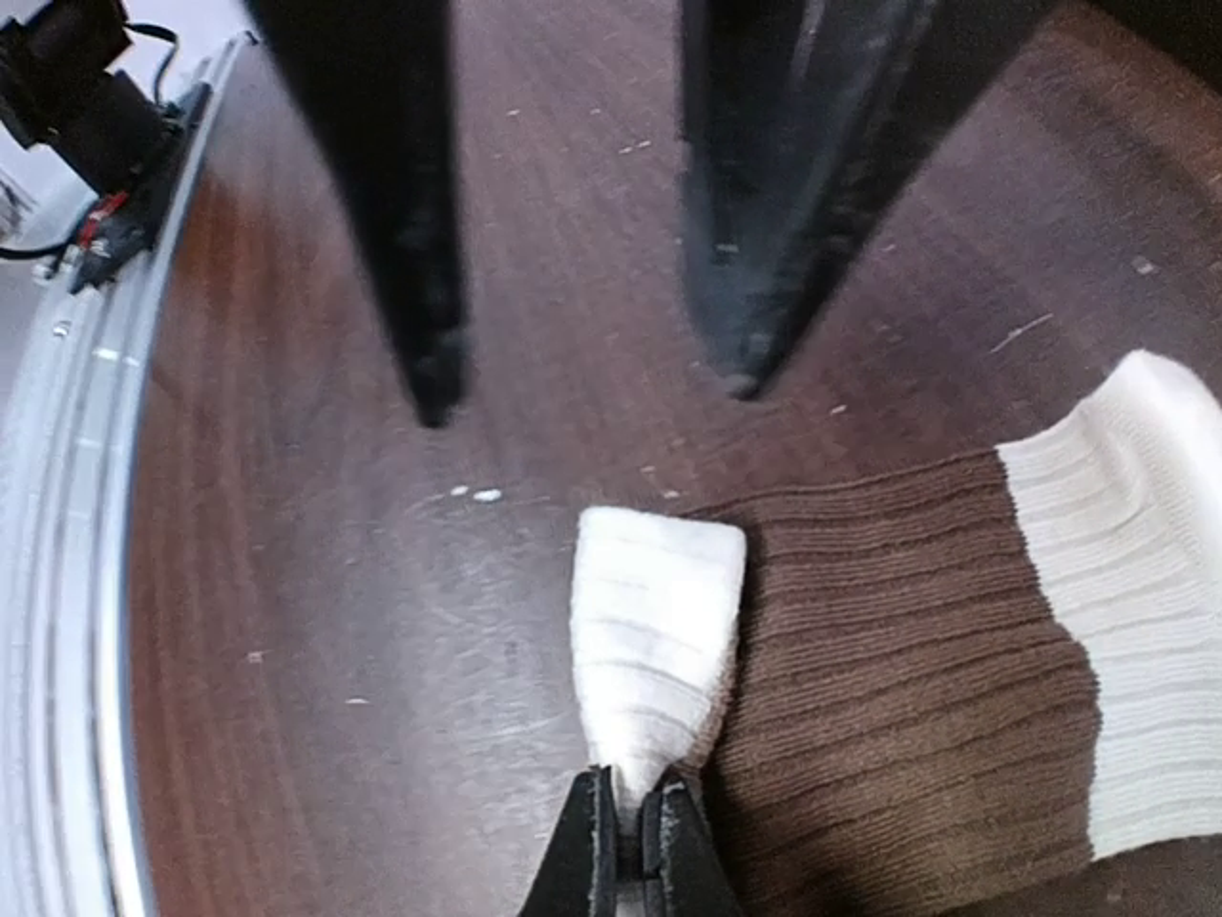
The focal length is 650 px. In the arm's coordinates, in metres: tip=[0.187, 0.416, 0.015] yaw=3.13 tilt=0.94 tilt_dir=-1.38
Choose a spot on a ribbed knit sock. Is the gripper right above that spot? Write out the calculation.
Ribbed knit sock: pixel (978, 705)
Where the gripper would land: (642, 799)
Error right in the image ≈ 0.058 m
Error up in the image ≈ 0.010 m
Image right, in the arm's axes = (cos(yaw), sin(yaw)) = (cos(3.13), sin(3.13)) = (-1.000, 0.012)
Image up, in the arm's axes = (-sin(yaw), cos(yaw)) = (-0.012, -1.000)
Move = error right × image right + error up × image up = 0.058 × (-1.000, 0.012) + 0.010 × (-0.012, -1.000) = (-0.058, -0.009) m
Goal = tip + move = (0.187, 0.416) + (-0.058, -0.009) = (0.129, 0.407) m
Distance to move = √((-0.058)² + (-0.009)²) = 0.059 m
Lined up (within 0.02 m)? 0.059 ≥ 0.02, so no
